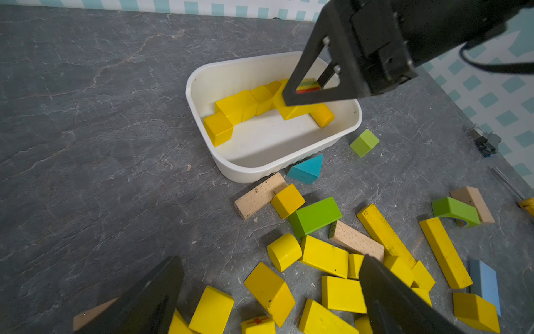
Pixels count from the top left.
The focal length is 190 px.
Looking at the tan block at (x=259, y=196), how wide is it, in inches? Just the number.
1.0
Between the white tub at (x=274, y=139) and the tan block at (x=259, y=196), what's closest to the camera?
tan block
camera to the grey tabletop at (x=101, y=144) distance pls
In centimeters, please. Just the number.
23.5
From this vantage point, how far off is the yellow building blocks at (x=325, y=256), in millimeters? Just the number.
228
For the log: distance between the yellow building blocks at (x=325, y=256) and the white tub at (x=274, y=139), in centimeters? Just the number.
17.3
